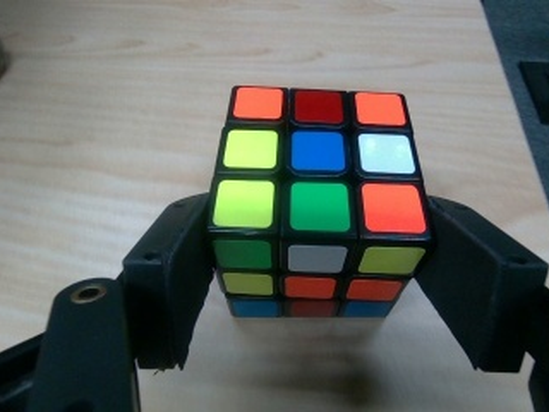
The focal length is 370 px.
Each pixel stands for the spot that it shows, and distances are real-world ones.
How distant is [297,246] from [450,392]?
8.0 cm

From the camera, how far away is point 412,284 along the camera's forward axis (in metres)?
0.139

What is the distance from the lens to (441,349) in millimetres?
126

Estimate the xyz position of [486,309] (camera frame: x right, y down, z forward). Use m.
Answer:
(0.040, 0.019, 0.069)

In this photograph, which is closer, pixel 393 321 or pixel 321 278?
pixel 321 278

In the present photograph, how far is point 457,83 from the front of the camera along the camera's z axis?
0.689ft

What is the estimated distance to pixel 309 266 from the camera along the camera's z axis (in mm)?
89

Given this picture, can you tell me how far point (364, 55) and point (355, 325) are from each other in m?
0.168

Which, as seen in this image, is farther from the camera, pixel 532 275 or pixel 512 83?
pixel 512 83

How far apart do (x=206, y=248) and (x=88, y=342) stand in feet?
0.121

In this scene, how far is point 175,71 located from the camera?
22.5cm

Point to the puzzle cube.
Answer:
(318,198)

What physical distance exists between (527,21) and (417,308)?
1.810 m

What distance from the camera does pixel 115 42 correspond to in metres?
0.248

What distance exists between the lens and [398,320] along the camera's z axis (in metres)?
0.132

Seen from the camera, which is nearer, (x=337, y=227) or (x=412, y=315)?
(x=337, y=227)

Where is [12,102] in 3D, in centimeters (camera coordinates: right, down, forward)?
(-14.9, -5.9, 21.3)

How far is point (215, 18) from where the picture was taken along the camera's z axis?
0.859 ft
